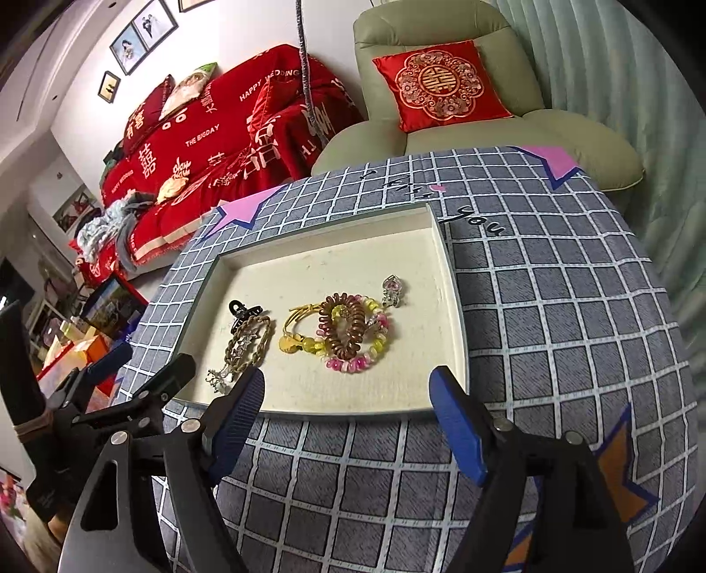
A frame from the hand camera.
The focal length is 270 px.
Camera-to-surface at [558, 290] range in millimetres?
191 mm
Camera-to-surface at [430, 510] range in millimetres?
134 mm
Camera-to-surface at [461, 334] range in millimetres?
175 mm
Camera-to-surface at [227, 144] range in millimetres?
1314 mm
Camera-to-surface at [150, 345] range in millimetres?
347 mm
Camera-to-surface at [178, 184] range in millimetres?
1391 mm
